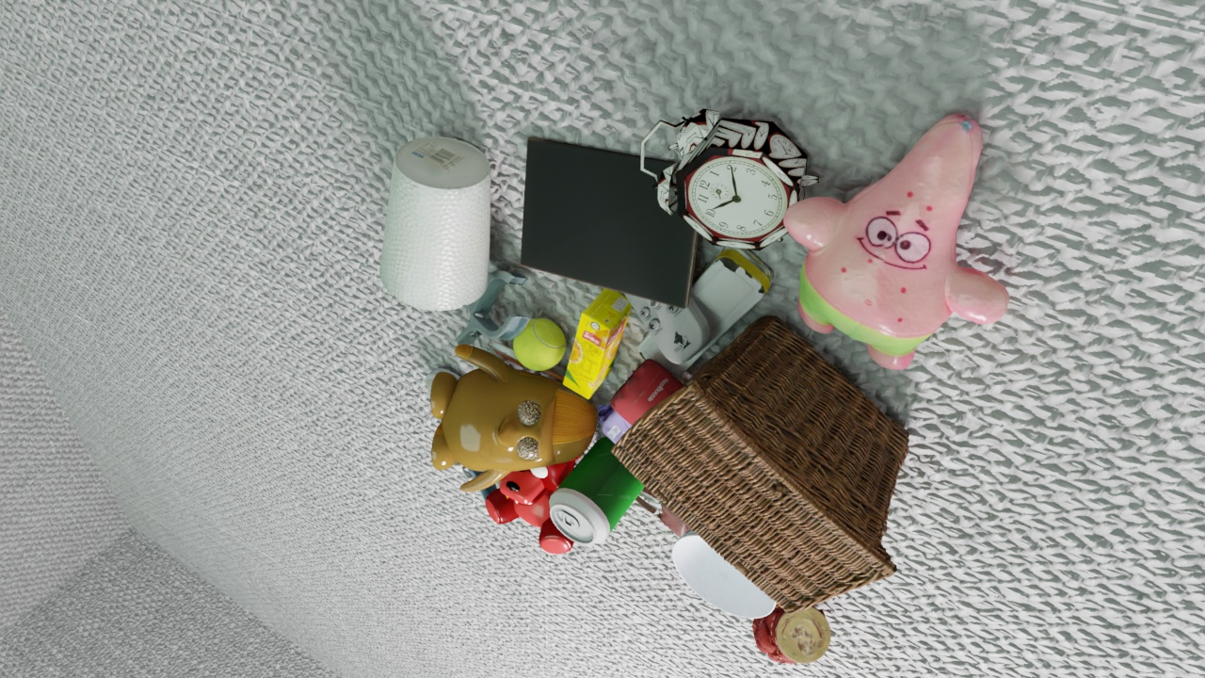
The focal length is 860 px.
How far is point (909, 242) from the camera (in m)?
0.663
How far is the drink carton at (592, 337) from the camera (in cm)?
102.1
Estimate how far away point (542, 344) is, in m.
1.046
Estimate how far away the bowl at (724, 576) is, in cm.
110.7
